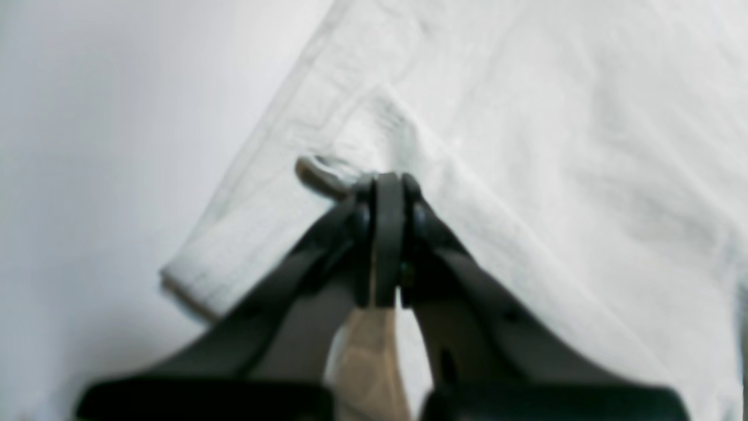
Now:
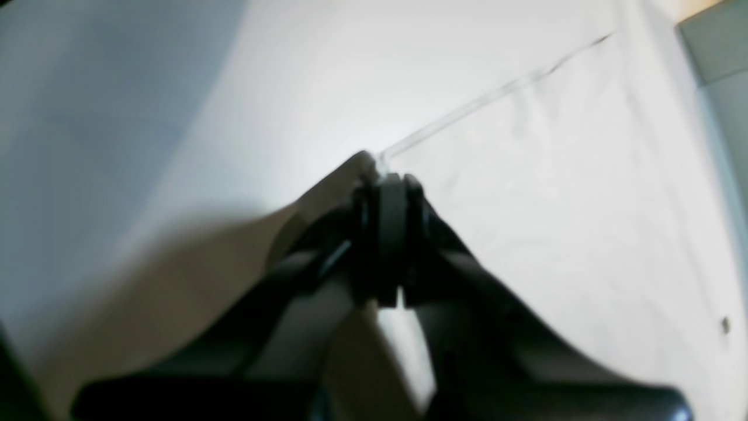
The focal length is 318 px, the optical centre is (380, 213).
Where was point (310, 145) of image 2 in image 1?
out of view
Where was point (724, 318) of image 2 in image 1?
out of view
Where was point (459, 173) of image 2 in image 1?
[280, 49]
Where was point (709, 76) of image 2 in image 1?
out of view
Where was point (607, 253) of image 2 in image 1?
[664, 108]
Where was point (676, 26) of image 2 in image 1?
out of view
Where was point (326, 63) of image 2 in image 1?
out of view
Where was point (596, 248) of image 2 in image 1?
[636, 106]
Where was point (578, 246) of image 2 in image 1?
[593, 112]
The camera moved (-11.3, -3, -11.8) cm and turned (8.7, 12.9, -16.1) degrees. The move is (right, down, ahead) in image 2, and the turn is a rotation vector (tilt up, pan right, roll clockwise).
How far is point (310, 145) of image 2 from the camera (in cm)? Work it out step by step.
Match in image 1: out of view, so can't triangulate
Depth ≈ 19.6 cm
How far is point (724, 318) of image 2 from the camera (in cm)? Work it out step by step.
Match in image 1: out of view, so can't triangulate
Depth ≈ 41.2 cm
